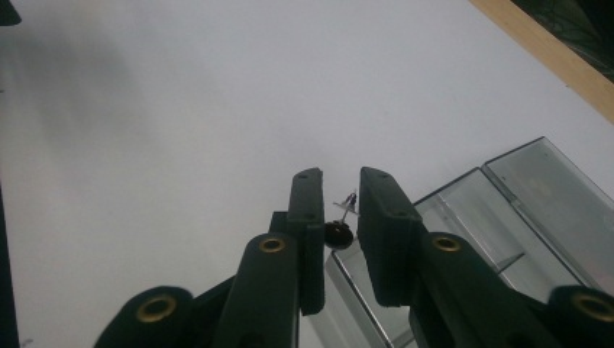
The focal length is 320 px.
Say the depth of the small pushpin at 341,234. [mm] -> The small pushpin at 341,234 sits about 96 mm away.
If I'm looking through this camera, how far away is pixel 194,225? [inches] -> I'd say 8.5 in.
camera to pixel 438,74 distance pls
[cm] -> I'd say 32.6 cm.
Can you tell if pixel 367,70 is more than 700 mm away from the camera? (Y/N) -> N
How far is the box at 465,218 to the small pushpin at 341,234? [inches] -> Just about 7.3 in.
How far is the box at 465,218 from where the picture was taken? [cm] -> 24.2 cm, roughly.
